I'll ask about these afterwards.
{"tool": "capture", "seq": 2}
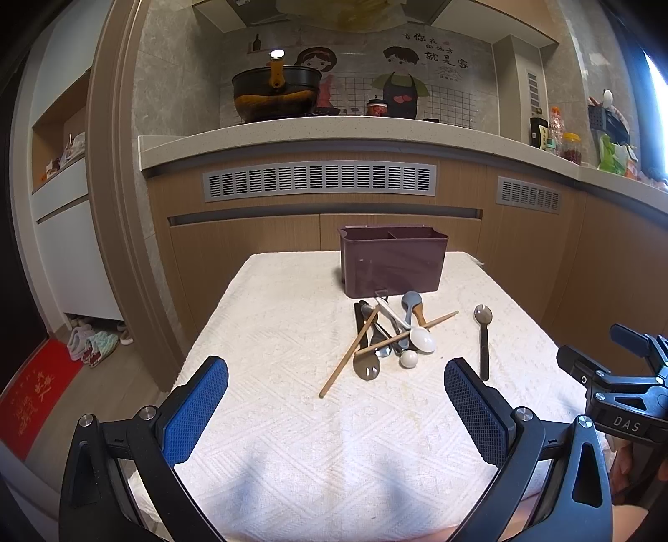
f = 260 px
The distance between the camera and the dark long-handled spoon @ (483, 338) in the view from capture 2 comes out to 32 cm.
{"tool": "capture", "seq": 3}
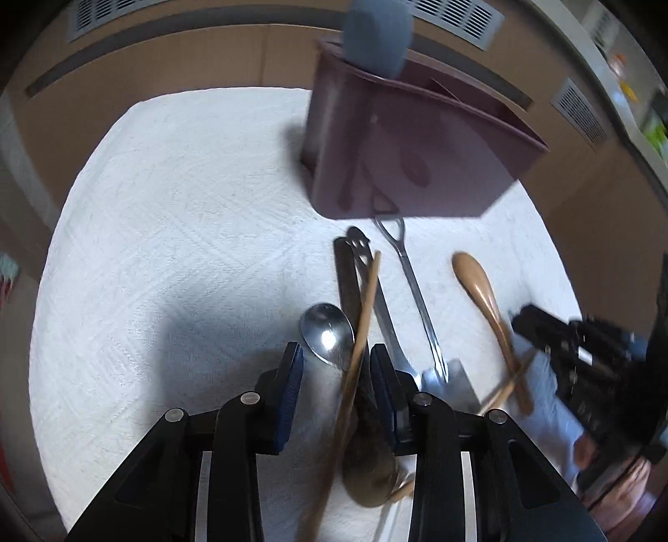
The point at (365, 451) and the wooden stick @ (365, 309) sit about 8 cm from each other.
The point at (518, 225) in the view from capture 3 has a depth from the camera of 24 cm.
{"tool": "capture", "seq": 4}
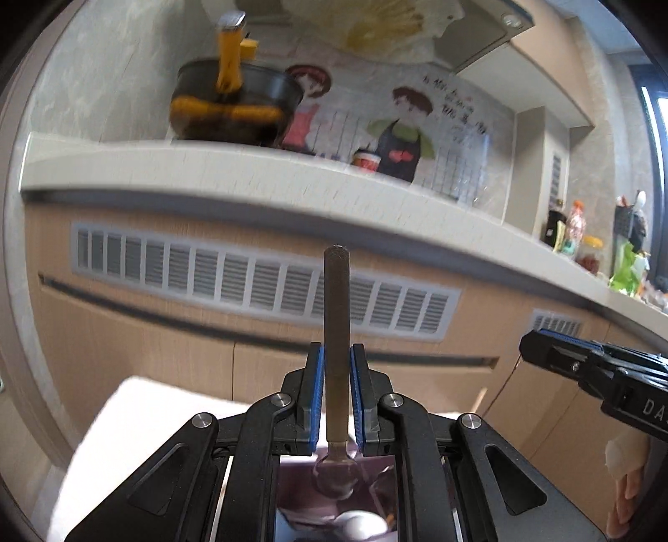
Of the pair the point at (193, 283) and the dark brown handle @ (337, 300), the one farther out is the point at (193, 283).
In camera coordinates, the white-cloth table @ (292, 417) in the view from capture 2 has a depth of 23 cm.
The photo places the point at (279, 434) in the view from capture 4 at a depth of 7 cm.
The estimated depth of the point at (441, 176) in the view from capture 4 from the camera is 83 cm.
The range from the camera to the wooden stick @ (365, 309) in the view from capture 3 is 14 cm.
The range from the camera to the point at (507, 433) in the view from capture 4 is 48 cm.
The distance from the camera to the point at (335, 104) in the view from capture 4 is 72 cm.
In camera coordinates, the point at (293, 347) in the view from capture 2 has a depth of 33 cm.
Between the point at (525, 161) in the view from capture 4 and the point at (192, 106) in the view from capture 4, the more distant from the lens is the point at (525, 161) in the view from capture 4.
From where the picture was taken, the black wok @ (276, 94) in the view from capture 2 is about 60 cm away.
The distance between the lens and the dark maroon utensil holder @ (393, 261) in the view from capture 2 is 41 cm.
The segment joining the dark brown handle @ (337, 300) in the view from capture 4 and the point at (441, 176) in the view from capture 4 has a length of 91 cm.
